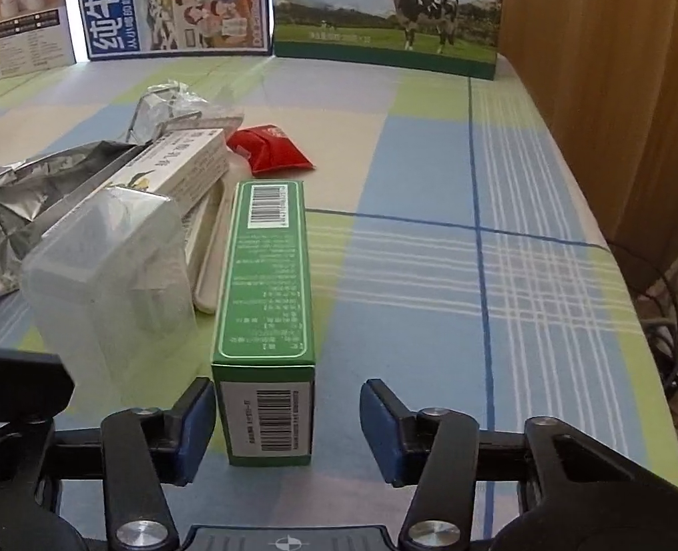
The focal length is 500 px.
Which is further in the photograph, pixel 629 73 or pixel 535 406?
pixel 629 73

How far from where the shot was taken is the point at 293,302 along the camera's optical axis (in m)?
0.150

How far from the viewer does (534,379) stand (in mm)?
207

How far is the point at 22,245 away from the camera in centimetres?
23.8

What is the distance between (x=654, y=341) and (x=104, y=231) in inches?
25.01

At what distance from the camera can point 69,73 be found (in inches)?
22.51

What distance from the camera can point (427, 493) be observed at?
0.225ft

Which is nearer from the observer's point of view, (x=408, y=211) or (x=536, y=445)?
(x=536, y=445)

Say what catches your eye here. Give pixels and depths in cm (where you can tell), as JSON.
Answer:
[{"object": "green box", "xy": [266, 303], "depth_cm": 14.9}, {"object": "clear plastic case", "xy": [113, 269]}, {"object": "white medicine box", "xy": [183, 162], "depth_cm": 24.4}]

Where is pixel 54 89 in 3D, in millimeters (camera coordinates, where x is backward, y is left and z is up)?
(-523, 354, 237)

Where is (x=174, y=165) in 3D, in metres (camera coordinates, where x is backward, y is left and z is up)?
(-0.242, 0.084, 0.057)

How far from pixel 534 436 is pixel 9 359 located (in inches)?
4.26

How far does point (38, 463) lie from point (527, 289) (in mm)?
242

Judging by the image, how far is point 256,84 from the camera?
0.496m

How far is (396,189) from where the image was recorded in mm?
329

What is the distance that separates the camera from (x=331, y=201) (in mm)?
317

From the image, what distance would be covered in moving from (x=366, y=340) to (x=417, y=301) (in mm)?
37

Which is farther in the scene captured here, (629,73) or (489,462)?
(629,73)
